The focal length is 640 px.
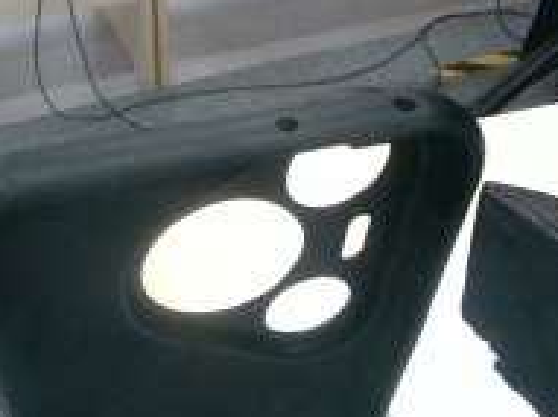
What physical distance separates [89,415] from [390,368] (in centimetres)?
5.6

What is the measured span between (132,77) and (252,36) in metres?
0.384

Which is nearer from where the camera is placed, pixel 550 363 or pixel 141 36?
pixel 550 363

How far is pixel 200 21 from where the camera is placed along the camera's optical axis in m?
1.836

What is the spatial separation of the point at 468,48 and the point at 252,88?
0.622 meters

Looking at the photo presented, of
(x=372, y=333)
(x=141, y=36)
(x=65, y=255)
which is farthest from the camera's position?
(x=141, y=36)

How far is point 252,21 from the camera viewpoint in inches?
73.08

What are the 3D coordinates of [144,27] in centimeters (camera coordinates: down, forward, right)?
(-41.7, 141.2, -30.9)

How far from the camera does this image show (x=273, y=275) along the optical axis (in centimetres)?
29.3

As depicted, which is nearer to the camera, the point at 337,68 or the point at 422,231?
the point at 422,231

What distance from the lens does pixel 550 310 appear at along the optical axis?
0.091 meters

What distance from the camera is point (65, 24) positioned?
1.669 m

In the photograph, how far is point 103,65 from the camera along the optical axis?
1.646 metres

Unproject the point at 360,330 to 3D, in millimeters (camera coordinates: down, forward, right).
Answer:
(20, 110, 13)

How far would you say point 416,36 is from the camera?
1.857 m

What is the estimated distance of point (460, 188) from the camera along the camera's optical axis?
0.286ft

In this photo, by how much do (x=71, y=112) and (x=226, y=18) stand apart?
1.944ft

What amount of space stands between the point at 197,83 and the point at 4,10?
0.542m

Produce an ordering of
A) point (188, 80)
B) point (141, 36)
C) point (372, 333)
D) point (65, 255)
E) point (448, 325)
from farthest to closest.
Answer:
1. point (188, 80)
2. point (141, 36)
3. point (448, 325)
4. point (372, 333)
5. point (65, 255)

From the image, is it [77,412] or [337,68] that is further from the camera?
[337,68]

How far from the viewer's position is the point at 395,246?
3.83 inches

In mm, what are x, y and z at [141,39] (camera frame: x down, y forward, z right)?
(-398, 1440, -321)

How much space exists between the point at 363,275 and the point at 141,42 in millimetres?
1448
